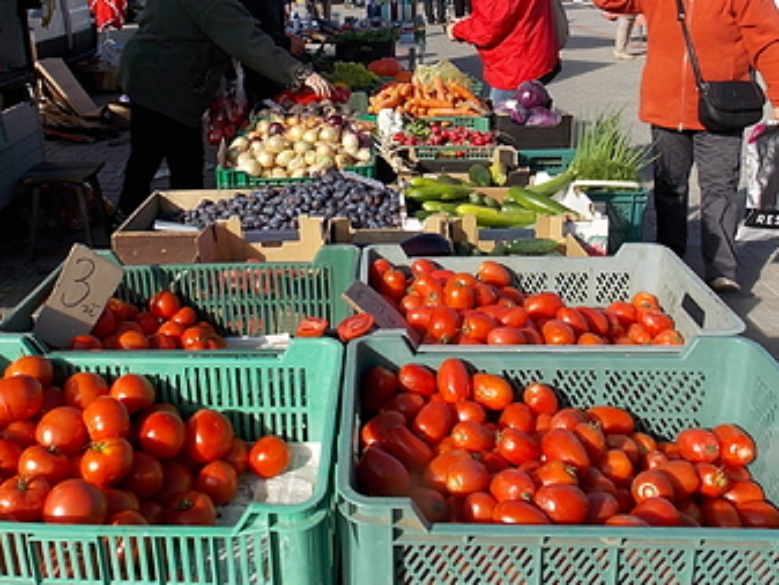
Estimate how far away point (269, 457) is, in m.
2.023
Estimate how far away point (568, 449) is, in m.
1.829
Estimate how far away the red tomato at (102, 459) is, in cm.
178.5
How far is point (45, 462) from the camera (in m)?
1.799
